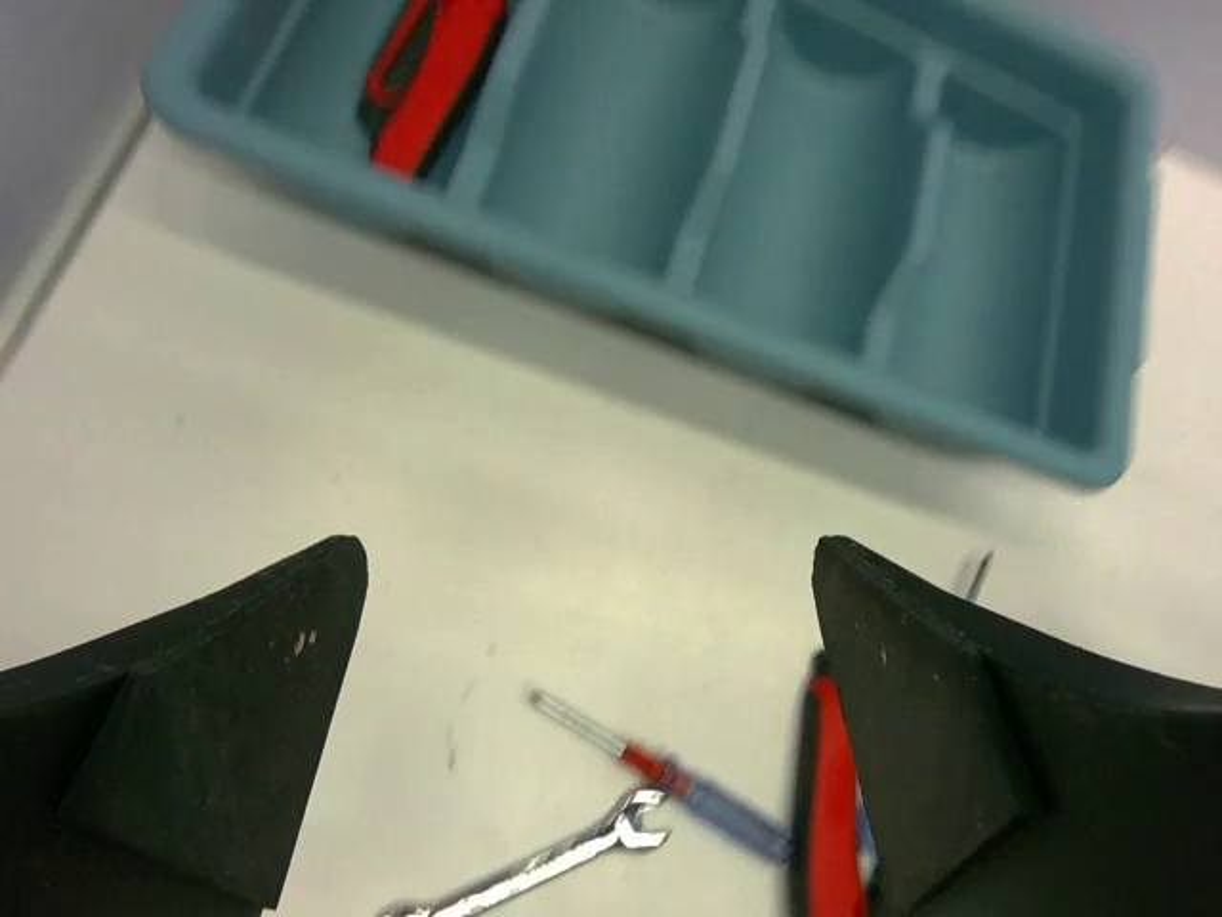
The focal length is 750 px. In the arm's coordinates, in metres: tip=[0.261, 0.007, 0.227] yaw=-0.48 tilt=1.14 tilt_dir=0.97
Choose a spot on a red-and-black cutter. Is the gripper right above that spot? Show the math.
Red-and-black cutter: pixel (426, 75)
Spot straight below the gripper: (488, 612)
Offset right in the picture ≈ -0.047 m
Offset up in the picture ≈ 0.291 m
Picture right, in the arm's axes = (cos(yaw), sin(yaw)) = (cos(-0.48), sin(-0.48)) = (0.887, -0.462)
Picture up, in the arm's axes = (-sin(yaw), cos(yaw)) = (0.462, 0.887)
Move = offset right * picture right + offset up * picture up = -0.047 * (0.887, -0.462) + 0.291 * (0.462, 0.887) = (0.093, 0.280) m
Target = tip + move = (0.261, 0.007) + (0.093, 0.280) = (0.354, 0.287) m
Distance to move = sqrt(0.093^2 + 0.280^2) = 0.295 m
Lined up (within 0.02 m)? 0.295 >= 0.02, so no
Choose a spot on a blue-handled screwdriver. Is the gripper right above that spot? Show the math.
Blue-handled screwdriver: pixel (707, 801)
Spot straight below the gripper: (488, 612)
Offset right in the picture ≈ 0.110 m
Offset up in the picture ≈ -0.095 m
Picture right, in the arm's axes = (cos(yaw), sin(yaw)) = (cos(-0.48), sin(-0.48)) = (0.887, -0.462)
Picture up, in the arm's axes = (-sin(yaw), cos(yaw)) = (0.462, 0.887)
Move = offset right * picture right + offset up * picture up = 0.110 * (0.887, -0.462) + (-0.095) * (0.462, 0.887) = (0.054, -0.135) m
Target = tip + move = (0.261, 0.007) + (0.054, -0.135) = (0.315, -0.128) m
Distance to move = sqrt(0.054^2 + (-0.135)^2) = 0.145 m
Lined up (within 0.02 m)? 0.145 >= 0.02, so no
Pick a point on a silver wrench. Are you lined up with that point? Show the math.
Silver wrench: pixel (621, 830)
Spot straight below the gripper: (488, 612)
Offset right in the picture ≈ 0.068 m
Offset up in the picture ≈ -0.107 m
Picture right, in the arm's axes = (cos(yaw), sin(yaw)) = (cos(-0.48), sin(-0.48)) = (0.887, -0.462)
Picture up, in the arm's axes = (-sin(yaw), cos(yaw)) = (0.462, 0.887)
Move = offset right * picture right + offset up * picture up = 0.068 * (0.887, -0.462) + (-0.107) * (0.462, 0.887) = (0.011, -0.126) m
Target = tip + move = (0.261, 0.007) + (0.011, -0.126) = (0.272, -0.119) m
Distance to move = sqrt(0.011^2 + (-0.126)^2) = 0.126 m
Lined up (within 0.02 m)? 0.126 >= 0.02, so no
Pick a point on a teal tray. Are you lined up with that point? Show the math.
Teal tray: pixel (875, 205)
Spot straight below the gripper: (488, 612)
Offset right in the picture ≈ 0.228 m
Offset up in the picture ≈ 0.248 m
Picture right, in the arm's axes = (cos(yaw), sin(yaw)) = (cos(-0.48), sin(-0.48)) = (0.887, -0.462)
Picture up, in the arm's axes = (-sin(yaw), cos(yaw)) = (0.462, 0.887)
Move = offset right * picture right + offset up * picture up = 0.228 * (0.887, -0.462) + 0.248 * (0.462, 0.887) = (0.317, 0.115) m
Target = tip + move = (0.261, 0.007) + (0.317, 0.115) = (0.578, 0.122) m
Distance to move = sqrt(0.317^2 + 0.115^2) = 0.337 m
Lined up (within 0.02 m)? 0.337 >= 0.02, so no
